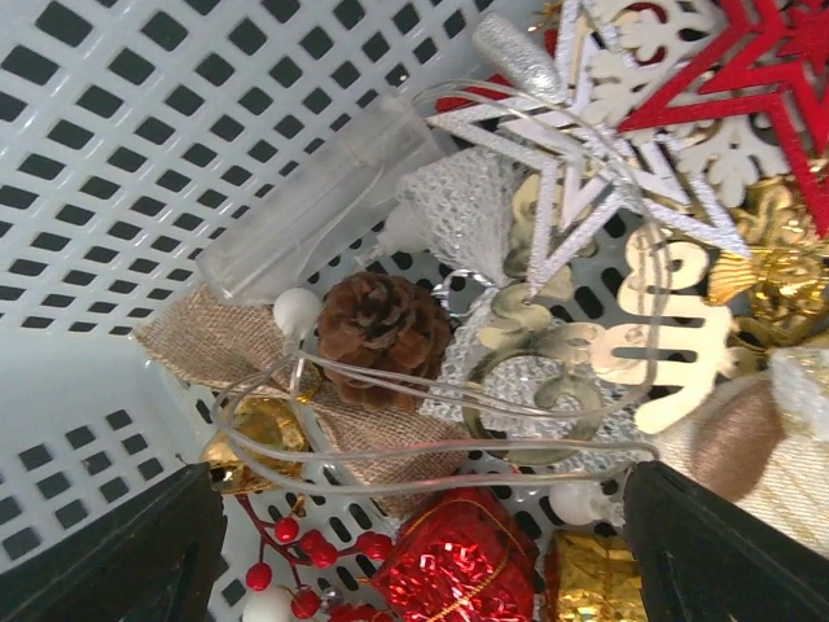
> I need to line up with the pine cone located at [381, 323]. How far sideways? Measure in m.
left 0.011 metres
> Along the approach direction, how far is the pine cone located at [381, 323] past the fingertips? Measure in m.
roughly 0.049 metres
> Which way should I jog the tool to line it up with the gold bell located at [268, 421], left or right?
left
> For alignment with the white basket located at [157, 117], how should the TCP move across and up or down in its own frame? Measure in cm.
left 6.2 centimetres, up 6.2 centimetres
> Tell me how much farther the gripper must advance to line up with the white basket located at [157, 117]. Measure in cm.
roughly 5.1 centimetres
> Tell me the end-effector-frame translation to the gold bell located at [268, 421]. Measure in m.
left 0.052 metres, down 0.037 metres, forward 0.067 metres
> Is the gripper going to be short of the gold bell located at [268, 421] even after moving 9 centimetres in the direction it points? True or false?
false
